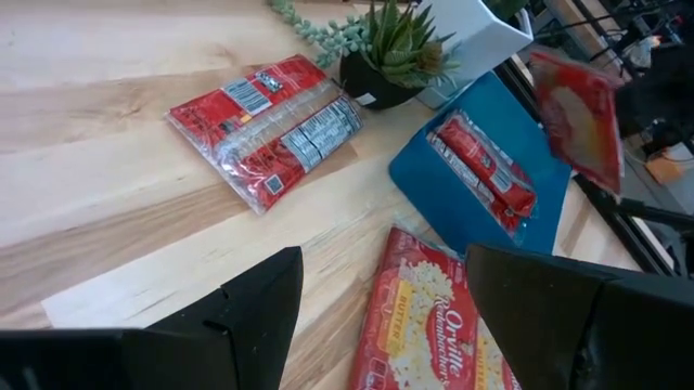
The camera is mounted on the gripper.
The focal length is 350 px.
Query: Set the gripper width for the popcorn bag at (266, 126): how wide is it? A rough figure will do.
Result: 101 mm
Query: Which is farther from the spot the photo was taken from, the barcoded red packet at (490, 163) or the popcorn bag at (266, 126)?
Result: The barcoded red packet
